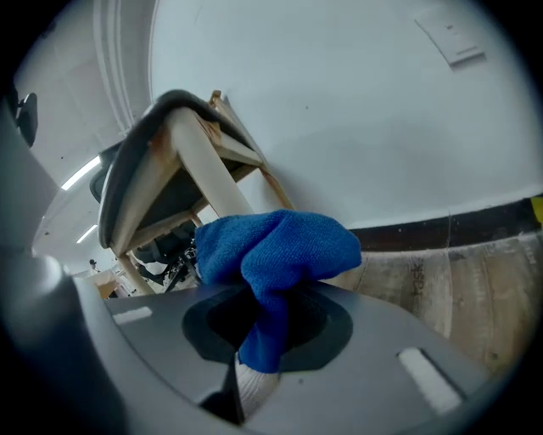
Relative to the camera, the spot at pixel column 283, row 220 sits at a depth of 7.9 centimetres.
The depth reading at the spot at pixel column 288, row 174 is 35.7 centimetres.
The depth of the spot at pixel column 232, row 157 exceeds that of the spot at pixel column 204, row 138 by 9.2 centimetres.
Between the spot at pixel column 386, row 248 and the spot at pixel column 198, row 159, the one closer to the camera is the spot at pixel column 198, row 159.
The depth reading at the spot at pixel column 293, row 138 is 28.4 centimetres.
